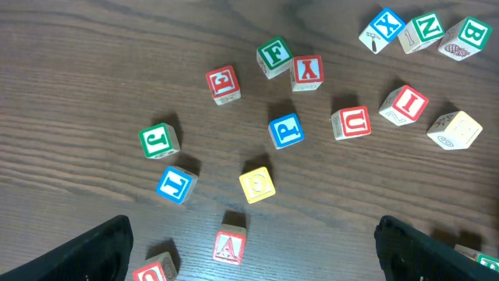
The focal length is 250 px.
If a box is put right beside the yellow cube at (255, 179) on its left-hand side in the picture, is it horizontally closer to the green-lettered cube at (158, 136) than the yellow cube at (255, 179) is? yes
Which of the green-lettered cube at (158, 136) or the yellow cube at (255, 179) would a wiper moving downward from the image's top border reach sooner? the green-lettered cube
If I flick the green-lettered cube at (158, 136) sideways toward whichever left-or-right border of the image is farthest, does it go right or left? right
